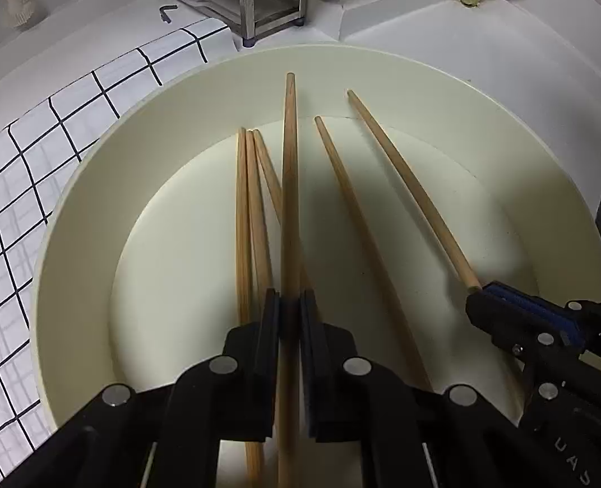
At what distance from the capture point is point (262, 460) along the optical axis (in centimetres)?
14.3

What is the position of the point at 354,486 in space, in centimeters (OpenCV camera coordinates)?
(2.7, 12.2, 13.9)

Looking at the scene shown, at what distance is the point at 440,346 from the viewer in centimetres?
17.3

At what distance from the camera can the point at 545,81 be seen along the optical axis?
33.5 cm

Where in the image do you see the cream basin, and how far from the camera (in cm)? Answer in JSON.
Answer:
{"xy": [77, 196], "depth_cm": 13.4}

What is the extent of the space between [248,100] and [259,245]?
9.2 centimetres

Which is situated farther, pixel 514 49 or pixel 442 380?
pixel 514 49

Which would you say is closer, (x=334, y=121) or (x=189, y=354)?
(x=189, y=354)

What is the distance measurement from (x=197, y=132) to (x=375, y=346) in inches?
6.28

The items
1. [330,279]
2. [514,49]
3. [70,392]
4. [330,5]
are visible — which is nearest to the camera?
[70,392]

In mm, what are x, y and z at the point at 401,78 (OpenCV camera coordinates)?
(66, -106, 197)

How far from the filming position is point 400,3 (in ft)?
1.08

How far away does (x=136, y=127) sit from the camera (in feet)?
0.51

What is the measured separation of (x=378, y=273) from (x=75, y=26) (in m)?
0.46

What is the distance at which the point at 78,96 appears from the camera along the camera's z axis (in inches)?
9.00

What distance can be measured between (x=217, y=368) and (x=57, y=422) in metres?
0.08

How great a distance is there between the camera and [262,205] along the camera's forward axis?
0.644 feet

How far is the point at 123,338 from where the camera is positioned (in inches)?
6.33
